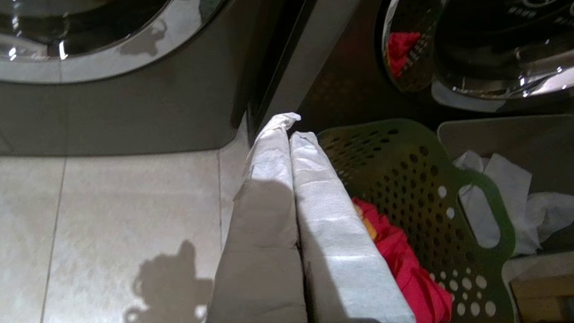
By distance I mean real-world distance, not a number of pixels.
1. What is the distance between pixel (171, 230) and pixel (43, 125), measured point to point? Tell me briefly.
~31.4cm
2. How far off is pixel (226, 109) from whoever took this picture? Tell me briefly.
Estimated at 70.6cm.
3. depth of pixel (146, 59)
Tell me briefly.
Estimated at 52.1cm.
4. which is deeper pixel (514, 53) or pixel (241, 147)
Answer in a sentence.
Pixel (241, 147) is deeper.
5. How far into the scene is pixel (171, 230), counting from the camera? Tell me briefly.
Estimated at 77.5cm.
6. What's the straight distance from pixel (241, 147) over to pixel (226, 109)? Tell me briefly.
Roughly 20.3cm in a straight line.
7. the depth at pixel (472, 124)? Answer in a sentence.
It's about 73.9cm away.
